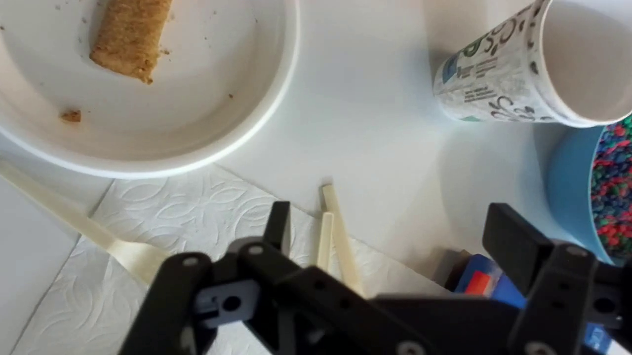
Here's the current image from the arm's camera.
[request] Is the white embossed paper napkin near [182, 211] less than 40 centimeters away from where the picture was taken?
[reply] Yep.
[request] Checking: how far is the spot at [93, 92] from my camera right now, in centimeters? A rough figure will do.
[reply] 25 centimeters.
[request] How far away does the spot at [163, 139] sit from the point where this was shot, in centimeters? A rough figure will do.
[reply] 26 centimeters.
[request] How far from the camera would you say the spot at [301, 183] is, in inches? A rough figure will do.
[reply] 11 inches.
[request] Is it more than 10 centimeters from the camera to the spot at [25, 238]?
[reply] Yep.
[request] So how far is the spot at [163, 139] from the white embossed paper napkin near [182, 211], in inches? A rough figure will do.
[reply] 2 inches.
